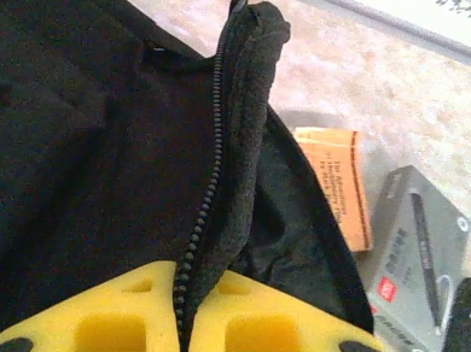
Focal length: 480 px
Please tell me how long the grey box is. Answer: 0.149 m
Give me the direct distance from the grey box seen at 411,271 to the orange book seen at 330,148. Answer: 0.120 m
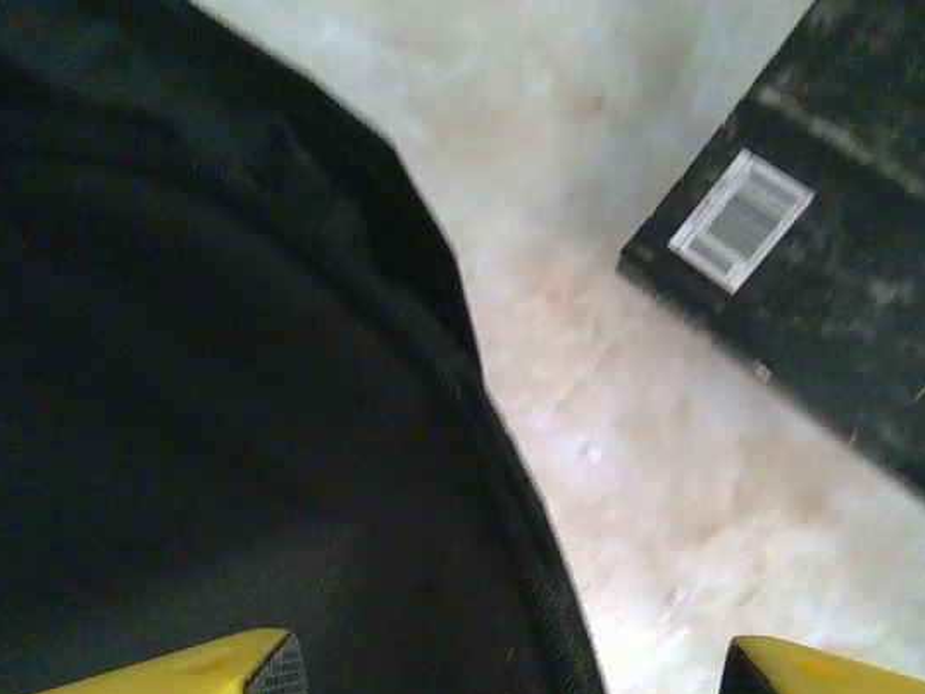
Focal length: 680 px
Please tell me how long the white barcode is. Answer: 0.040 m
Give me the direct distance from the large soft black fabric backpack seen at 233,426 to the white barcode seen at 753,202. Answer: 0.185 m
